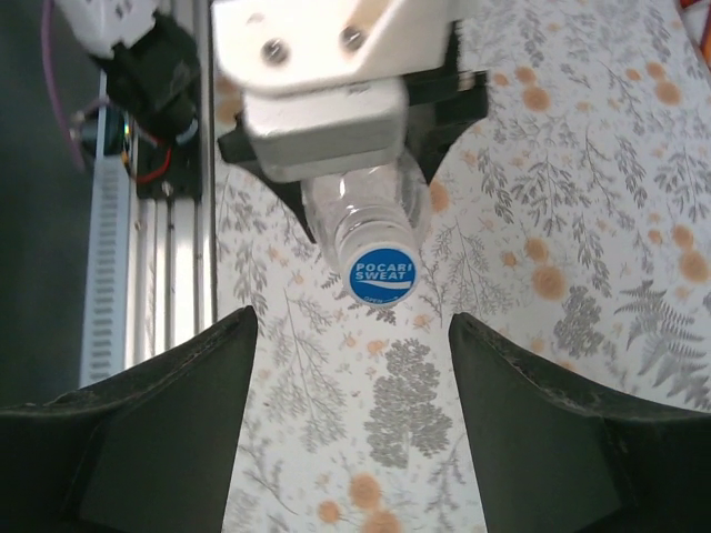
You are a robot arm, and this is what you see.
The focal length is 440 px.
Operator: Which one is closer up, the surface at [576, 146] or the blue cap at [380, 275]?
Robot: The blue cap at [380, 275].
Operator: Along the viewing direction, how far away is the surface at [9, 341]?
Robot: 0.437 metres.
Operator: quick check: the surface at [33, 215] or the surface at [579, 44] closer to cam?
Robot: The surface at [33, 215].
Operator: What distance is the surface at [417, 24] from the camera at?
Robot: 0.096 metres.
Operator: Depth to the surface at [488, 451], please.
Robot: 0.107 metres.
Operator: What depth would a depth sensor at the camera report for the surface at [446, 19]?
Robot: 0.096 metres.
